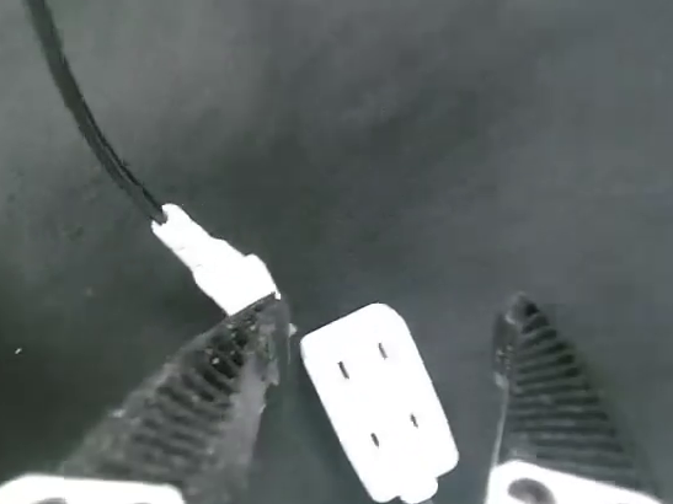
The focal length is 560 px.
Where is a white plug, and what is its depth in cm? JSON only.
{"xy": [217, 263], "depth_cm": 16.0}
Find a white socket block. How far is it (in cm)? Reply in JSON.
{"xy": [378, 400], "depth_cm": 16.8}
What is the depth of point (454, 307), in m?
0.18
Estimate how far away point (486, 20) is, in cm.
18.4
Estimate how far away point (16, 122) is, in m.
0.17
